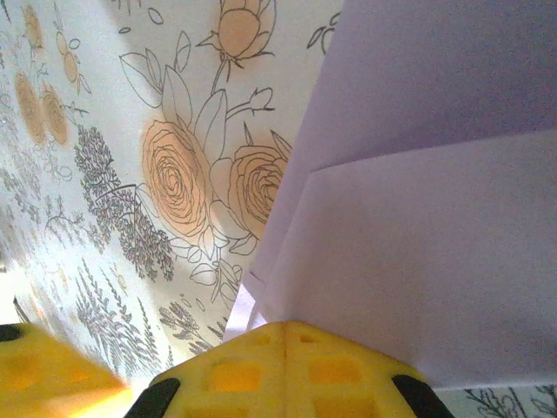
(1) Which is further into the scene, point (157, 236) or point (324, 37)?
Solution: point (157, 236)
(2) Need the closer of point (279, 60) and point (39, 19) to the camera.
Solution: point (279, 60)
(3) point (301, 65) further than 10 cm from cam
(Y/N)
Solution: N
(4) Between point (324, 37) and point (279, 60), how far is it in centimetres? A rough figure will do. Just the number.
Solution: 1
